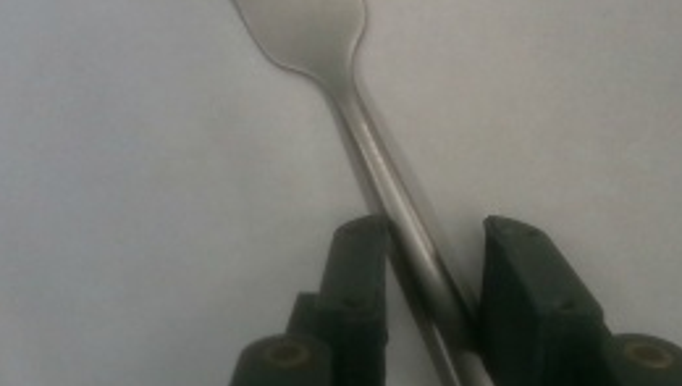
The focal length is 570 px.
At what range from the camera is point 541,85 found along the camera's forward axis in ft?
0.370

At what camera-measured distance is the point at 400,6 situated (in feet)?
0.382

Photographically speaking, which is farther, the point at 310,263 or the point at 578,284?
the point at 310,263

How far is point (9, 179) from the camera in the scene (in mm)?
119

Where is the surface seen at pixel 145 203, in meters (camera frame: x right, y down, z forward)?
(-0.038, 0.002, 0.116)

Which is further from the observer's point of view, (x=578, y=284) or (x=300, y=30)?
(x=300, y=30)

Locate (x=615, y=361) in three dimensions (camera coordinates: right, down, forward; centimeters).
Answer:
(3.2, 1.9, 6.3)

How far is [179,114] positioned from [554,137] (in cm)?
7.5

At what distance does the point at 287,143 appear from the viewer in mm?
116

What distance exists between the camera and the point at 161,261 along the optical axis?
11.5 centimetres

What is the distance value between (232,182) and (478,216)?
4.9 cm

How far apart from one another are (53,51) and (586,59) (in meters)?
0.107

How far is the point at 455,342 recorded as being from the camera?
0.347ft

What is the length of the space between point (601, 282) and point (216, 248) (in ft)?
0.252

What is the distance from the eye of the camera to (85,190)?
0.386 ft

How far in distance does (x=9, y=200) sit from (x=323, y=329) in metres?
0.082

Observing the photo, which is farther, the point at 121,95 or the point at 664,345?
the point at 121,95

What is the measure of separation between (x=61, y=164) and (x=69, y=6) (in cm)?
3.2

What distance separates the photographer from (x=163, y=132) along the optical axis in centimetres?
11.7

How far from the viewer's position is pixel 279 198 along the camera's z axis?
0.376 ft

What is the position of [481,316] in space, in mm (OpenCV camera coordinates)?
(25, 22, 98)
